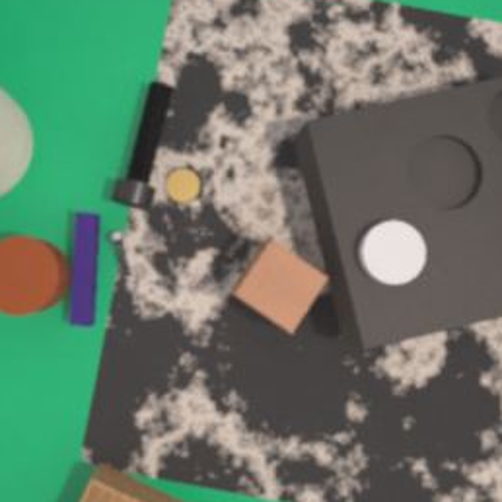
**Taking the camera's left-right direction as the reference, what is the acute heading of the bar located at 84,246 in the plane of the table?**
88 deg

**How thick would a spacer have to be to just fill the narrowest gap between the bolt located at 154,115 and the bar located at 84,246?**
1.2 cm

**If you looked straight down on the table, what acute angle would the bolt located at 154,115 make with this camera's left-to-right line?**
76 deg

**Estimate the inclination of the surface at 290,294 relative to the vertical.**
90 deg

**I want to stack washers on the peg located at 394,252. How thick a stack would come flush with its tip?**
0.8 cm

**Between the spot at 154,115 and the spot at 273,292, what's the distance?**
12.6 cm

